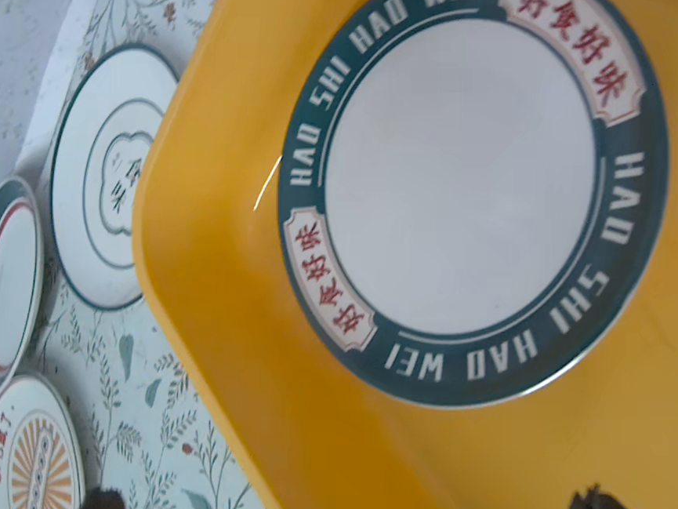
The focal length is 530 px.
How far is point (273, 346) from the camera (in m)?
0.258
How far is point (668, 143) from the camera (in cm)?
17.4
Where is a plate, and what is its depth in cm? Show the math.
Location: (473, 173)
Edges: (279, 179), (667, 179)
Size in the image = 667 - 279 = 388 px
True size ~ 17.4 cm
Distance = focal length * true size / size in the image = 530 * 17.4 / 388 = 23.8 cm
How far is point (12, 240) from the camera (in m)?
0.491
